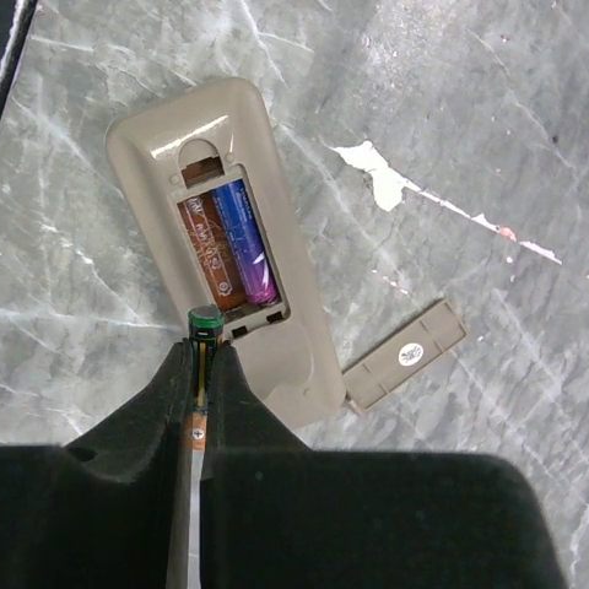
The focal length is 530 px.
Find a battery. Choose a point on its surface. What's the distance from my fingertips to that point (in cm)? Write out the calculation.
Where the fingertips would meet: at (204, 359), depth ≈ 14.9 cm
Battery: at (228, 195), depth ≈ 16.1 cm
Ahead = object depth - fingertip depth = 16.1 - 14.9 = 1.2 cm
Right of the fingertips ≈ 0.7 cm
Down from the fingertips ≈ -4.8 cm
Distance = √(ahead² + right² + down²) = √(1.2² + 0.7² + (-4.8)²) = 5.0 cm
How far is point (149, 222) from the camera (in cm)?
16.2
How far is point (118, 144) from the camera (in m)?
0.151
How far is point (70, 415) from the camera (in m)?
0.207
